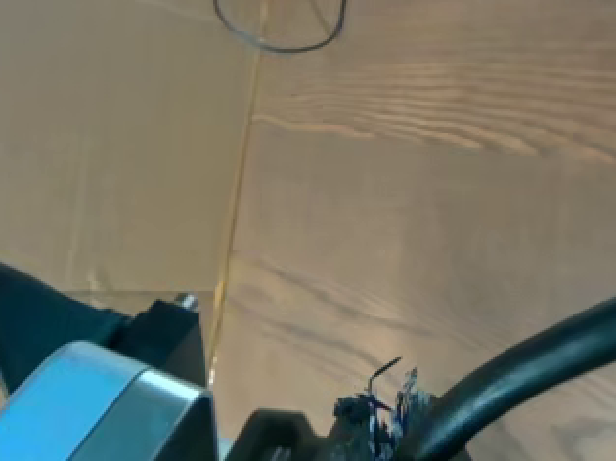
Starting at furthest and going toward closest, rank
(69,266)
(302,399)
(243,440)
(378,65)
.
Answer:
(69,266) > (302,399) > (378,65) > (243,440)

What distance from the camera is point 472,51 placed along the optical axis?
580mm

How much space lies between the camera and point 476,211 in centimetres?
56.3

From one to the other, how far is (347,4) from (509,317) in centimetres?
43.2

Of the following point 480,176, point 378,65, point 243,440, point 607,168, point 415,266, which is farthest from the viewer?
point 378,65

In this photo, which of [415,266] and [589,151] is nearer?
[589,151]

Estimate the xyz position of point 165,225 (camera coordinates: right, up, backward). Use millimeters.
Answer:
(-193, 7, -903)

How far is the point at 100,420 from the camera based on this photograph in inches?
3.72

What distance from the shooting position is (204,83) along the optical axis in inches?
35.15

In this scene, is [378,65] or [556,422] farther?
[378,65]

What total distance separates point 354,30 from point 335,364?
15.24 inches

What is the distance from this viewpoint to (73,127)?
81.6 centimetres

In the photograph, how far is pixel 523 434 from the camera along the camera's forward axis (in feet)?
1.657

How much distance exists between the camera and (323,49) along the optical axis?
2.588ft

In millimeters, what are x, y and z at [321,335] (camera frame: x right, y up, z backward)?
(18, -123, -752)

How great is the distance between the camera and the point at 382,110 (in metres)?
0.684

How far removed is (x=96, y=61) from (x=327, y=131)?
302mm

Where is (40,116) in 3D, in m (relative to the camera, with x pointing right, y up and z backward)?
(-0.316, 0.137, -0.794)

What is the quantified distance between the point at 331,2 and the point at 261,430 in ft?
2.318

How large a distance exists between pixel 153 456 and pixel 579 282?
441 millimetres

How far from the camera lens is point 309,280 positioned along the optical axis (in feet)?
2.556

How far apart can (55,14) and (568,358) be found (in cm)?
82.7

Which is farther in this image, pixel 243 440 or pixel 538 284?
pixel 538 284
